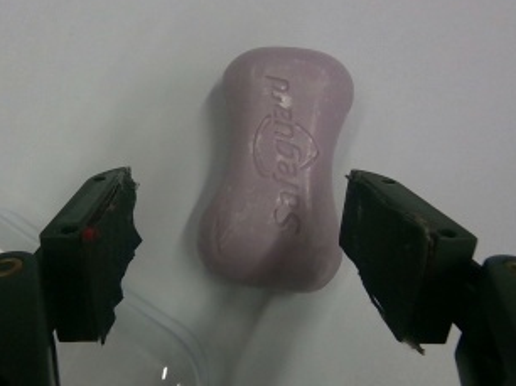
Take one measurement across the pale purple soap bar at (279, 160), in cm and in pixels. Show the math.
Physical size ~ 8.7 cm
Endpoints: (266, 286), (292, 49)
Apparent size = sqrt((292 - 266)**2 + (286 - 49)**2) = 238 px
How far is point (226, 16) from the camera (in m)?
0.18
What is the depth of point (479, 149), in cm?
15.2
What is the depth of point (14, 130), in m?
0.18
